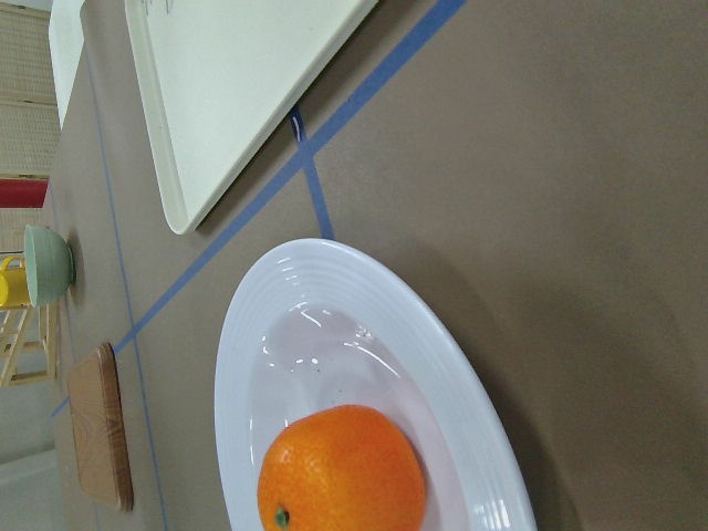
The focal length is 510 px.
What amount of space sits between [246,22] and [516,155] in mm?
219

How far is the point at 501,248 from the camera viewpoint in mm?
185

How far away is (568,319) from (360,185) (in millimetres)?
118

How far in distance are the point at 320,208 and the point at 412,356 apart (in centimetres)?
12.0

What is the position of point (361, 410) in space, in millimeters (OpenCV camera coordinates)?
(3, 64, 222)

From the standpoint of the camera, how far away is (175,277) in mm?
461

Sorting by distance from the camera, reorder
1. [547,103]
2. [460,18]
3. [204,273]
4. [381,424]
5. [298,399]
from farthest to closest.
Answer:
[204,273], [298,399], [381,424], [460,18], [547,103]

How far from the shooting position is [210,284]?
0.398 metres

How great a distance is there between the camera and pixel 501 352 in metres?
0.188

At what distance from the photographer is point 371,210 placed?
241 millimetres

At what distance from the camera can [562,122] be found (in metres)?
0.164

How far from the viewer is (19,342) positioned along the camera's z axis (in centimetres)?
103.0

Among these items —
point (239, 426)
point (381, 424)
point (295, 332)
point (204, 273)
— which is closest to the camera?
point (381, 424)

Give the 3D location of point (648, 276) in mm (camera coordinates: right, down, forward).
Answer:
(84, 3, 147)

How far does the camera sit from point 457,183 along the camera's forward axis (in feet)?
0.653

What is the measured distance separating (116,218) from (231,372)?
394 millimetres

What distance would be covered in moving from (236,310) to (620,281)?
0.194 meters

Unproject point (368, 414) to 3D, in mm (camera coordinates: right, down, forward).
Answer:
(6, 64, 219)

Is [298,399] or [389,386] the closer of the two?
[389,386]

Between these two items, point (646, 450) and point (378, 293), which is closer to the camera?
point (646, 450)

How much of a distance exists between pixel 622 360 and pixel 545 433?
4.0cm

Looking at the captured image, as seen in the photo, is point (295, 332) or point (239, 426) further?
point (239, 426)

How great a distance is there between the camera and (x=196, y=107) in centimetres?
39.2
